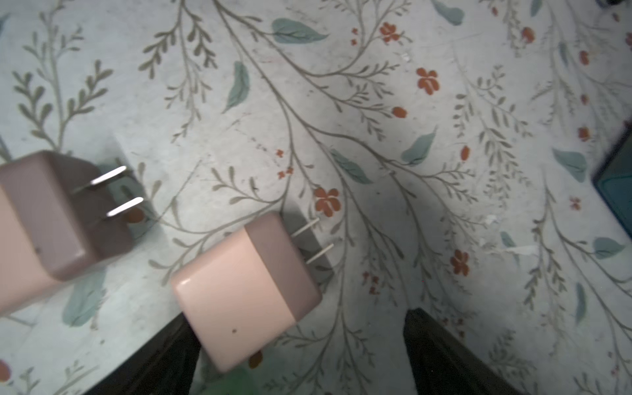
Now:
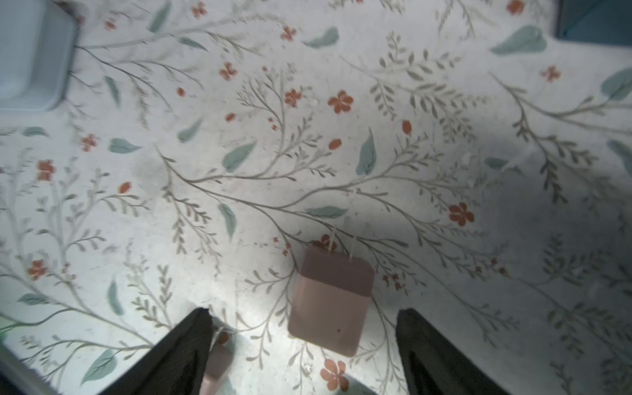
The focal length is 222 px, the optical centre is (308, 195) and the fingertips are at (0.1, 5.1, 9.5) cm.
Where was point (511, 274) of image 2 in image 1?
[465, 341]
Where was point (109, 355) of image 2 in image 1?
out of view
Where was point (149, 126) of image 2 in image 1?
out of view
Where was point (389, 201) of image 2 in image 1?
[413, 205]
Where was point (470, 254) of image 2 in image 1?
[447, 302]
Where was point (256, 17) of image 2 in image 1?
out of view
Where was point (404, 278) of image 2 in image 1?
[382, 286]
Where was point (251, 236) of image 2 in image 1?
[253, 127]
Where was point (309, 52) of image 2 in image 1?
[430, 9]
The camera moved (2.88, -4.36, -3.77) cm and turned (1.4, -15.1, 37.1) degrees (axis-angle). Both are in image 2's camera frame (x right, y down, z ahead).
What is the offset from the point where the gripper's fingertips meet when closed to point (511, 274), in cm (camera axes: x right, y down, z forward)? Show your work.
In image 1: (465, 341)
Lens distortion: small
Without the rotation = (465, 341) rotated by (-1.4, 15.1, -37.1) degrees = (667, 208)
Parallax in x = 667 - 511 = 156 px
Pixels from centre = 667 - 308 = 359 px
Depth = (focal length * move right - pixels from centre * move ahead) / parallax = (222 * 2.88 - 359 * (-3.77)) / 156 = (639.36 - (-1353.43)) / 156 = 1992.79 / 156 = 12.8 cm
Right of the camera: about 11.7 cm
Down from the camera: about 4.3 cm
Offset = (right, down, depth) - fingertips = (11.7, 4.3, 12.8) - (0.1, 5.1, 9.5) = (11.6, -0.8, 3.3) cm
Between the fingers? no
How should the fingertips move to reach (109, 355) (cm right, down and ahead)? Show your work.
In image 1: out of view, so can't triangulate
Depth: about 16.4 cm
Right of the camera: about -14.8 cm
Down from the camera: about 11.1 cm
Offset = (right, down, depth) - fingertips = (-14.8, 11.1, 16.4) - (0.1, 5.1, 9.5) = (-14.9, 6.0, 6.9) cm
Between the fingers? no
